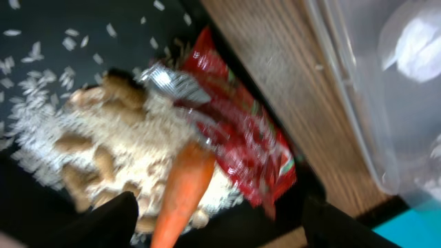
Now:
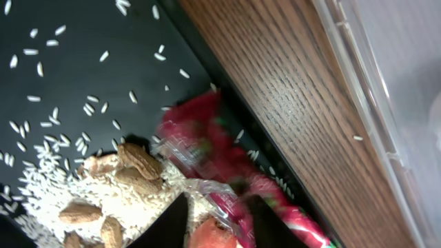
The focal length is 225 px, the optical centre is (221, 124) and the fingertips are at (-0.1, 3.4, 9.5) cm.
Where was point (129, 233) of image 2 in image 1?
[119, 160]
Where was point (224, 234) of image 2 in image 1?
[203, 154]
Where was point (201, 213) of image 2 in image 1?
[183, 138]
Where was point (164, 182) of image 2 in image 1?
[147, 111]
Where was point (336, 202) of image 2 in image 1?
[301, 126]
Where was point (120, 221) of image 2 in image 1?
[111, 149]
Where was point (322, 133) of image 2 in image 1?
[288, 64]
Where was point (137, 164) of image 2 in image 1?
[121, 96]
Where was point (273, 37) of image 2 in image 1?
out of view
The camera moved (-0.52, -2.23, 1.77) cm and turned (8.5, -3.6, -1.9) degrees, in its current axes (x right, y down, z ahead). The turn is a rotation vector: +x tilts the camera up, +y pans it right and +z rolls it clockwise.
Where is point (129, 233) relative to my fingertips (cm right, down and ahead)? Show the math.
Same point in image 1: (119, 160)
Lens distortion: small
Without the rotation = (119, 160) rotated by (-8.5, 3.6, 1.9) degrees = (131, 191)
Shift in y = 191 - 233 = -42 px
Pixels from centre = 191 - 124 = 67 px
Depth = (focal length · move down - pixels from centre · move ahead) / shift = (225 · (-2.23) - 67 · 1.77) / (-42) = (-501.75 - 118.59) / (-42) = -620.34 / (-42) = 14.8 cm
Right of the camera = (x - centre x) · depth / focal length = (129 - 221) · 14.8 / 225 = -6.1 cm
Down from the camera = (y - centre y) · depth / focal length = (233 - 124) · 14.8 / 225 = 7.2 cm
From the fingertips = (right, down, depth) - fingertips = (-6.1, 7.2, 14.8) - (-0.1, 3.4, 9.5) = (-6.0, 3.8, 5.3) cm
Between the fingers? no
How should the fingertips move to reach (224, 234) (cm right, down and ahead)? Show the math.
Same point in image 1: (203, 154)
Lens distortion: small
Without the rotation = (203, 154) rotated by (-8.5, 3.6, 1.9) degrees = (215, 188)
Shift in y = 188 - 234 = -46 px
Pixels from centre = 188 - 124 = 64 px
Depth = (focal length · move down - pixels from centre · move ahead) / shift = (225 · (-2.23) - 64 · 1.77) / (-46) = (-501.75 - 113.28) / (-46) = -615.03 / (-46) = 13.4 cm
Right of the camera = (x - centre x) · depth / focal length = (224 - 221) · 13.4 / 225 = 0.2 cm
Down from the camera = (y - centre y) · depth / focal length = (234 - 124) · 13.4 / 225 = 6.6 cm
From the fingertips = (right, down, depth) - fingertips = (0.2, 6.6, 13.4) - (-0.1, 3.4, 9.5) = (0.3, 3.2, 3.9) cm
Between the fingers? no
